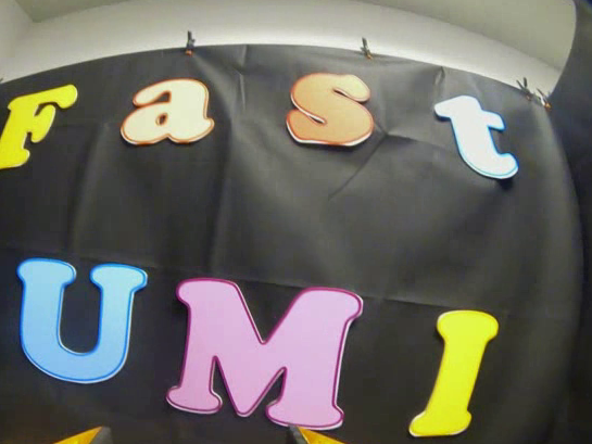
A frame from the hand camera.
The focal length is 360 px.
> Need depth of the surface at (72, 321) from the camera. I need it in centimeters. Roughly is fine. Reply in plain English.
The camera is separated from the surface at (72, 321) by 60 cm.
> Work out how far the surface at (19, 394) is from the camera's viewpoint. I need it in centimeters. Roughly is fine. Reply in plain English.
The picture puts the surface at (19, 394) at a depth of 53 cm.
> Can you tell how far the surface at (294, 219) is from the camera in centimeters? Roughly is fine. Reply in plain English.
Relative to the camera, the surface at (294, 219) sits at a depth of 69 cm.
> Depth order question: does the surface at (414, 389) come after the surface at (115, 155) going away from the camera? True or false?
False
